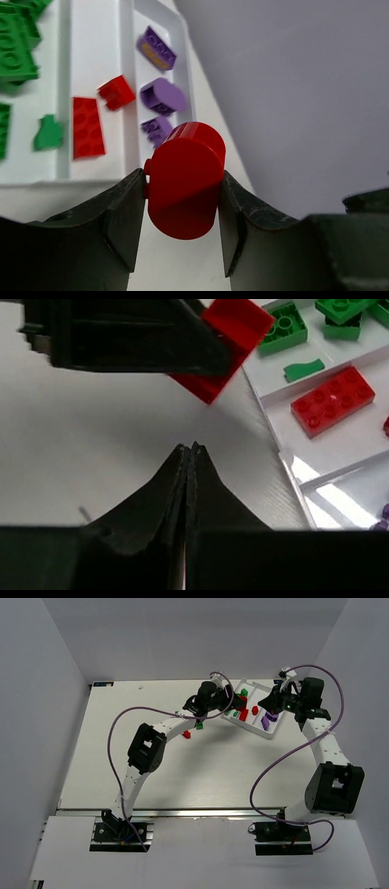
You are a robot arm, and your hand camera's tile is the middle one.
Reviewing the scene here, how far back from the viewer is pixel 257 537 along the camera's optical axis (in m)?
0.03

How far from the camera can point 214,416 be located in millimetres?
398

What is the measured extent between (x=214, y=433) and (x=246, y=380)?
59 millimetres

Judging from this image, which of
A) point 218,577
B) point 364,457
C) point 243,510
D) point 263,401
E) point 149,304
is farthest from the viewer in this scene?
point 263,401

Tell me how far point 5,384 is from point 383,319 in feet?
1.29

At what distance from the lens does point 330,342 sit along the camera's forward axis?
38.4 cm

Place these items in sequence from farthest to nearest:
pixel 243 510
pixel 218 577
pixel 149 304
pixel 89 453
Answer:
pixel 89 453 > pixel 149 304 > pixel 243 510 > pixel 218 577

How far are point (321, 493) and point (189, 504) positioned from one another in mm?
282

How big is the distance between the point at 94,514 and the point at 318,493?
0.20 m

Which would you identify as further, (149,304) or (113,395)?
(113,395)

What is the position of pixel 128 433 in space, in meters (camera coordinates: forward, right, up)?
(0.416, -0.064, 0.011)

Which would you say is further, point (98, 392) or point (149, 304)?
point (98, 392)

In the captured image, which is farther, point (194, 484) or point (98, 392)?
point (98, 392)

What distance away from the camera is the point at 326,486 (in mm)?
355

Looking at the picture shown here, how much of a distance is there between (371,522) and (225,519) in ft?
0.96

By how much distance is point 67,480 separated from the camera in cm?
42.0

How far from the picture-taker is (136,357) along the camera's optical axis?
208 mm

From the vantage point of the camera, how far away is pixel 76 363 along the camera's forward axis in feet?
0.67

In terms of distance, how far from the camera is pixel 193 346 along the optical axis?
0.21 metres

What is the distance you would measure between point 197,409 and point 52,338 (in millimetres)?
220

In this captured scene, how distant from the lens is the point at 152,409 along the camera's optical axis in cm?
41.6

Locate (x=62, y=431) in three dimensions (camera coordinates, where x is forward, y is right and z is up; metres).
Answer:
(0.435, -0.134, 0.014)

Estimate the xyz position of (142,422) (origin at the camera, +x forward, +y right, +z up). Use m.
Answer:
(0.415, -0.050, 0.022)
